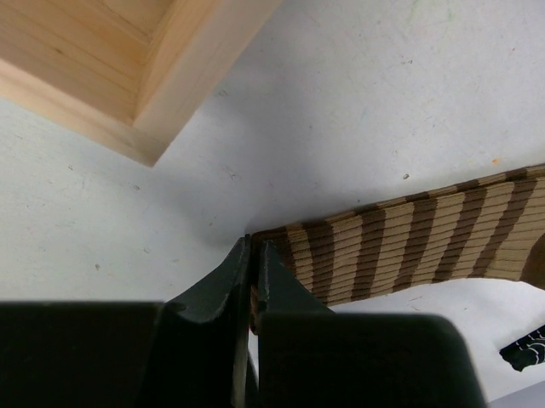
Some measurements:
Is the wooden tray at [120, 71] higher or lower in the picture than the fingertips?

higher

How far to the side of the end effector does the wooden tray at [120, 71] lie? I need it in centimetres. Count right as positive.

-2.2

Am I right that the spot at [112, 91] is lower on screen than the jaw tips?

no

